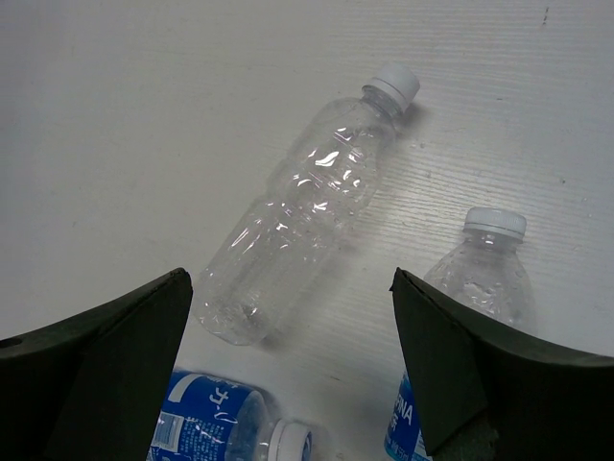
the white cap at x=395, y=79 depth along approach from the jaw tips: 0.15m.
forward reach from the gripper tips to the white-capped bottle at x=327, y=178: 0.10m.
the white cap at x=395, y=79 left-right relation to gripper: Right.
tool tip to the blue label at x=197, y=420: 0.15m.
required lateral move for the white-capped bottle at x=327, y=178: Right.
